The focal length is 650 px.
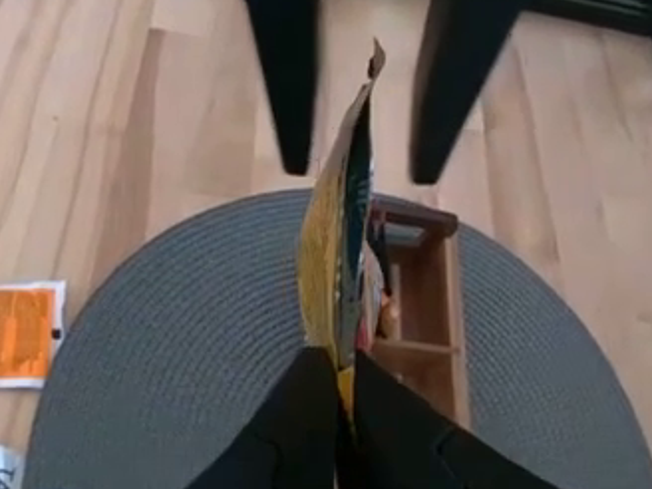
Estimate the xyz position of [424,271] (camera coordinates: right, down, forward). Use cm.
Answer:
(6.2, 1.7, 41.8)

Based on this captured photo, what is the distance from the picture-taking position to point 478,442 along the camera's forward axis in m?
0.072

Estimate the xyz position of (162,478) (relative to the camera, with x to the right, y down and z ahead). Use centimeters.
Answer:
(-8.8, 12.5, 33.3)

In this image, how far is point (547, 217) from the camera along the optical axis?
19.82 inches

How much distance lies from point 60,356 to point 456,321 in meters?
0.226

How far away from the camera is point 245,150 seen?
1.526ft

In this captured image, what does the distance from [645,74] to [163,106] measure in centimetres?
45.1

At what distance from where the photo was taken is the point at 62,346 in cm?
35.4

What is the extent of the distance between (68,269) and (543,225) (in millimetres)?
342

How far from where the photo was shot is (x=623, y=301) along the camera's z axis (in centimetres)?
48.0

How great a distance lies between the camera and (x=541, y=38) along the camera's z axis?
0.620m

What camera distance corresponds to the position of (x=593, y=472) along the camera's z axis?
0.402 metres

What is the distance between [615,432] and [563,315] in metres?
0.083

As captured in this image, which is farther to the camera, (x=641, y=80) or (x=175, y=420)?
(x=641, y=80)

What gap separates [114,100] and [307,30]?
40.2 cm

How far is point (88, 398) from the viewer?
34.4cm

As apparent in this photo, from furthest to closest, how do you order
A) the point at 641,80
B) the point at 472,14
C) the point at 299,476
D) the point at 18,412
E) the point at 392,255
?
1. the point at 641,80
2. the point at 392,255
3. the point at 18,412
4. the point at 472,14
5. the point at 299,476

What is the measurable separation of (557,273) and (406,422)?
43.0 cm

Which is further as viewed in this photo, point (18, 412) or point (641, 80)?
point (641, 80)

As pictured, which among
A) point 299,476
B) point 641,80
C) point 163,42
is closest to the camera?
point 299,476

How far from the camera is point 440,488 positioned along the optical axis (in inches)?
2.46

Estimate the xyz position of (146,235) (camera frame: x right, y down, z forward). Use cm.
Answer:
(-11.7, -0.6, 40.9)

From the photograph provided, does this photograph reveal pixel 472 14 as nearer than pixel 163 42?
Yes
